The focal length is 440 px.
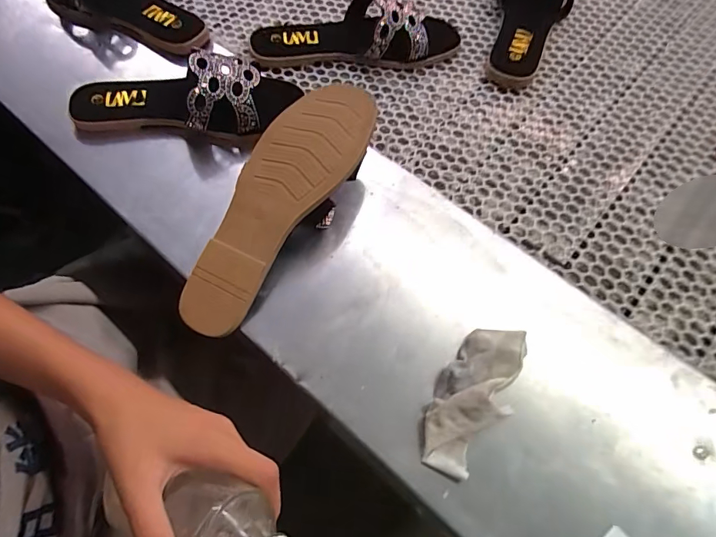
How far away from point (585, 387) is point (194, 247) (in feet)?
1.209

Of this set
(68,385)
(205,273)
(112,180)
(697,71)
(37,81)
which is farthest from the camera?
(697,71)

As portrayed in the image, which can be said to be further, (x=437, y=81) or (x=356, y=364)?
(x=437, y=81)

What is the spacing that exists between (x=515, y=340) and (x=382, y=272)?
0.126 metres

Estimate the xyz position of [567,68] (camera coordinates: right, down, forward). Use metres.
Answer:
(0.252, -0.247, 0.587)

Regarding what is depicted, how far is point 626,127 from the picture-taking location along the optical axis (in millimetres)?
548

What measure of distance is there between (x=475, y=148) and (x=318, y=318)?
278 millimetres

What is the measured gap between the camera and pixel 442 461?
1.133 ft

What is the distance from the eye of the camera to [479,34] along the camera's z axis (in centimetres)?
60.4

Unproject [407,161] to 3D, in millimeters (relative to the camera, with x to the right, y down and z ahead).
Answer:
(50, -119, 499)

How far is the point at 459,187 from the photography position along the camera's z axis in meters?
0.491

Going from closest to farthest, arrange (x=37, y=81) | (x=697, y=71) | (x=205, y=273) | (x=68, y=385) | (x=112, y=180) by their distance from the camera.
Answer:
(x=68, y=385) < (x=205, y=273) < (x=112, y=180) < (x=37, y=81) < (x=697, y=71)

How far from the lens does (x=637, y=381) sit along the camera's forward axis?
0.403 meters

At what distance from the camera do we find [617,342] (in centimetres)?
41.6

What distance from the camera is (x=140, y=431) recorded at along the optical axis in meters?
0.268

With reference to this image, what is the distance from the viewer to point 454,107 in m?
0.545

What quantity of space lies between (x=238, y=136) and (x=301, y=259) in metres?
0.158

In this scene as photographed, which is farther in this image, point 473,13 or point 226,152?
point 473,13

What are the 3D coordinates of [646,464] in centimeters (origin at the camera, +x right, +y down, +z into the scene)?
(21.9, 15.3, 37.3)

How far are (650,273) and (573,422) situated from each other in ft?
0.602

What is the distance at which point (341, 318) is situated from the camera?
1.289 feet

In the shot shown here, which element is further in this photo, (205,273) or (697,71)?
(697,71)

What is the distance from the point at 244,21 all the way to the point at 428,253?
0.421 metres
